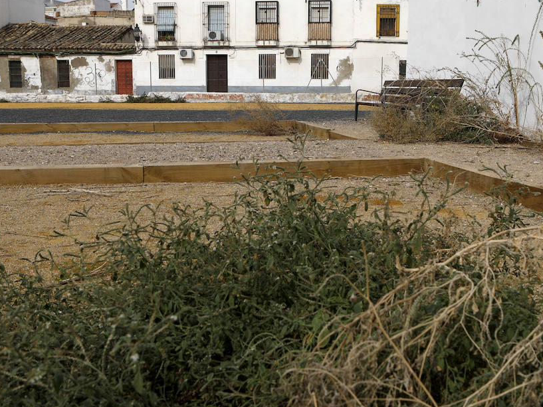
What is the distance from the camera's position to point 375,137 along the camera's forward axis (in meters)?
7.52

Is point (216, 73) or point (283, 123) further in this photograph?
point (216, 73)

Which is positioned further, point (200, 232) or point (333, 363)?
point (200, 232)

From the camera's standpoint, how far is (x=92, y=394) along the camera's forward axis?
130 centimetres

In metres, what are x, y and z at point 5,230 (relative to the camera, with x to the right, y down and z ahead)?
(-1.46, 0.14, 3.22)

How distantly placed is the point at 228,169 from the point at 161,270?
282cm

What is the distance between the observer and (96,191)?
13.6 ft

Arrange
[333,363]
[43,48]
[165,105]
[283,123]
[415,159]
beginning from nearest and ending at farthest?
1. [333,363]
2. [415,159]
3. [283,123]
4. [165,105]
5. [43,48]

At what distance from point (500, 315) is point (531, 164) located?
4102mm

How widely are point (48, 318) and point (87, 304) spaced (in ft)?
0.37

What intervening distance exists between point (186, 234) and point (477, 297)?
99cm

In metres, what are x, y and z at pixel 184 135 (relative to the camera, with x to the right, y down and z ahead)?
(-1.37, -1.09, 8.98)

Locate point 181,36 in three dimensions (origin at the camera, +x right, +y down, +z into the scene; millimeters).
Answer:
(-4550, -8567, 28537)

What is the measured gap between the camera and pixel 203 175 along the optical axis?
15.0 ft

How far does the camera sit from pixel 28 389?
1373 millimetres

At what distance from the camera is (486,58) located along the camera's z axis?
26.4ft

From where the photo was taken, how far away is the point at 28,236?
10.1 feet

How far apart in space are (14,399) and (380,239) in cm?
116

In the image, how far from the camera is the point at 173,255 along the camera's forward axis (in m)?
1.95

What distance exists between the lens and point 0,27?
3154 centimetres

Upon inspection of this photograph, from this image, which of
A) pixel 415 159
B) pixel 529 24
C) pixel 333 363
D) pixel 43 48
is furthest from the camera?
pixel 43 48

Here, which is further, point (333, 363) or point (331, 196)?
point (331, 196)

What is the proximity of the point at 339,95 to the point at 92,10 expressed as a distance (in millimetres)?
20151
